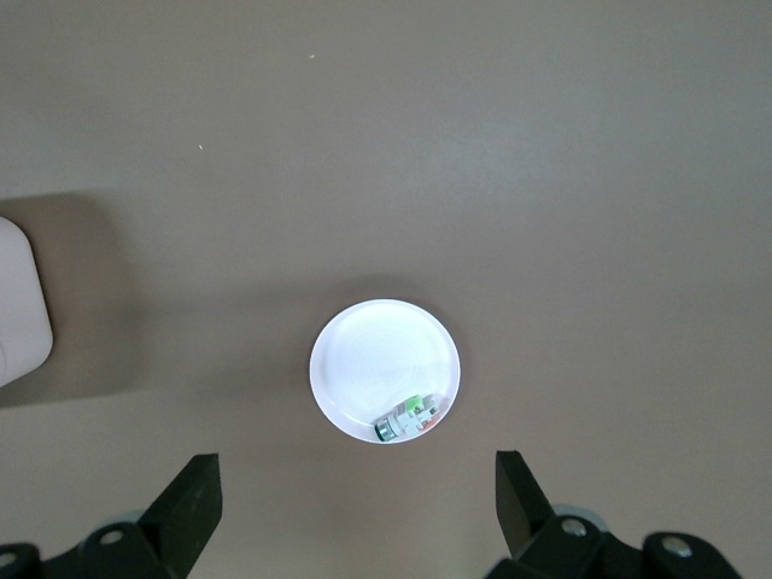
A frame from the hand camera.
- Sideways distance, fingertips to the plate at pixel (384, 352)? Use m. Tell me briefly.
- Just about 0.009m right.
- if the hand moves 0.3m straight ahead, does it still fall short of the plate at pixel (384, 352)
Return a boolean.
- true
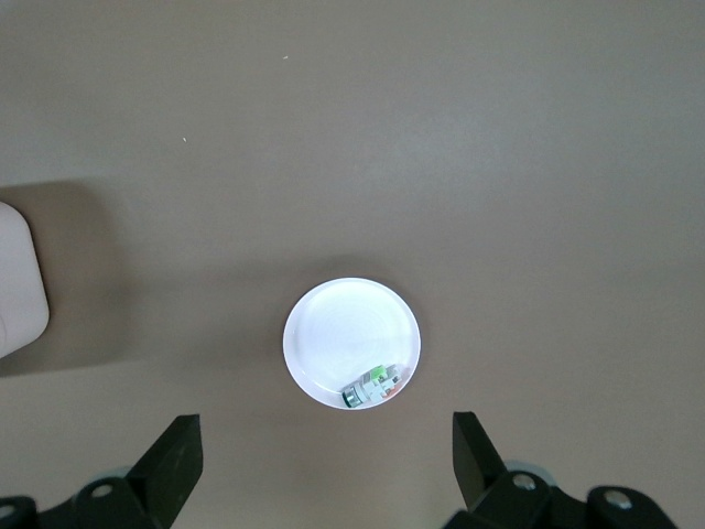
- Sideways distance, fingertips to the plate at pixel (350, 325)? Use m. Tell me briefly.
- Just about 0.009m right.
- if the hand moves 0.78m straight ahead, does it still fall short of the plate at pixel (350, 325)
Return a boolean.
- false
